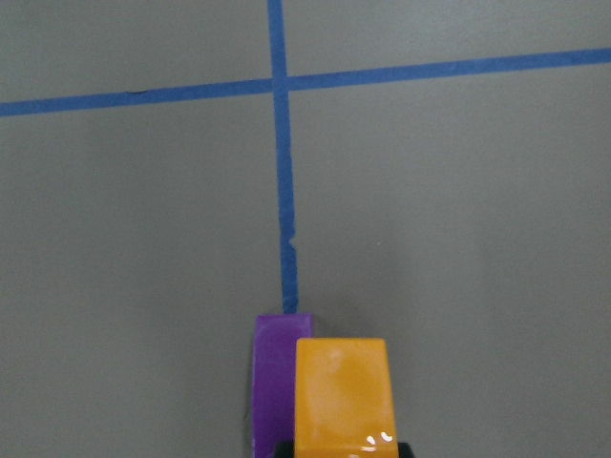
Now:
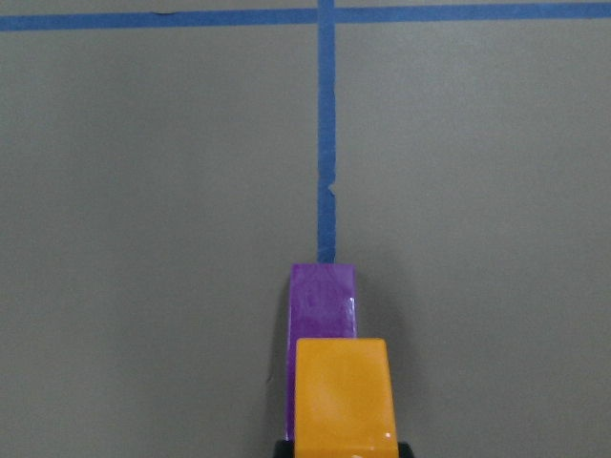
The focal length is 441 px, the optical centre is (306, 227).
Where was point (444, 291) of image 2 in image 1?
[395, 330]
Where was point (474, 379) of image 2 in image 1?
[425, 408]
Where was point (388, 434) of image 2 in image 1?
moved
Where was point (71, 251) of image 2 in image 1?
[68, 311]
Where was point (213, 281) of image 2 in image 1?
[192, 331]
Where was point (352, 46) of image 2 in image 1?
[305, 111]
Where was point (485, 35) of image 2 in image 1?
[424, 93]
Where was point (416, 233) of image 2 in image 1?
[369, 278]
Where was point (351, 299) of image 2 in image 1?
hidden
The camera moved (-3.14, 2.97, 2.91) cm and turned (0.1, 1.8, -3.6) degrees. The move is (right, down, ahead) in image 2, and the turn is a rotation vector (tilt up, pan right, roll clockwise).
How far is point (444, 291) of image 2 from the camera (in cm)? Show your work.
Same point in image 1: (395, 330)
Lens distortion: small
Corrected for the turn = (395, 330) rotated by (-0.1, -1.8, 3.6) degrees = (374, 335)
Parallax in x = 374 - 444 = -70 px
Pixels from centre = 374 - 306 = 68 px
Depth = (focal length * move right - pixels from centre * move ahead) / parallax = (441 * (-3.14) - 68 * 2.91) / (-70) = (-1384.74 - 197.88) / (-70) = -1582.62 / (-70) = 22.6 cm
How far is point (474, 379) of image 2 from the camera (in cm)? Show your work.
Same point in image 1: (425, 408)
Lens distortion: small
Corrected for the turn = (425, 408) rotated by (-0.1, -1.8, 3.6) degrees = (399, 414)
Parallax in x = 399 - 474 = -75 px
Pixels from centre = 399 - 306 = 93 px
Depth = (focal length * move right - pixels from centre * move ahead) / parallax = (441 * (-3.14) - 93 * 2.91) / (-75) = (-1384.74 - 270.63) / (-75) = -1655.37 / (-75) = 22.1 cm
